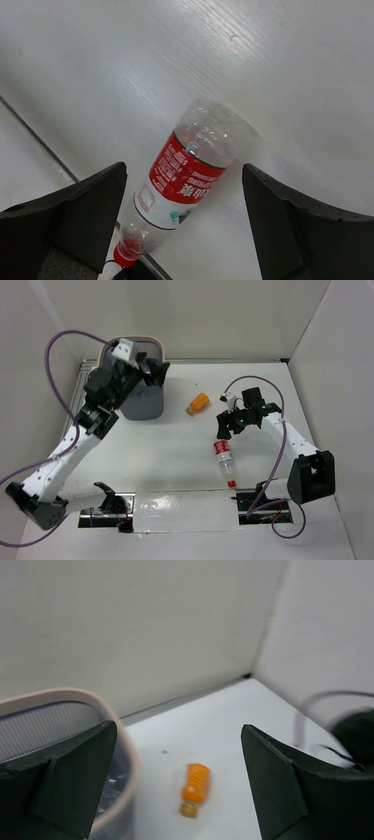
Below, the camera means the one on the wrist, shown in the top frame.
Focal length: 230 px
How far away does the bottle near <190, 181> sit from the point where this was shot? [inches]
Looks like 8.0 inches.

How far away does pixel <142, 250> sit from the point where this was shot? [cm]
I'd say 25.4 centimeters.

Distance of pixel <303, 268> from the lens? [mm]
It's about 68 millimeters away.

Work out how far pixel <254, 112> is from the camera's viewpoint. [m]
0.229 meters or so.

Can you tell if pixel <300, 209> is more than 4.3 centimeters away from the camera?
Yes

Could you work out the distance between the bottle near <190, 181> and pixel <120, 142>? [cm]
12.8 centimeters or so.

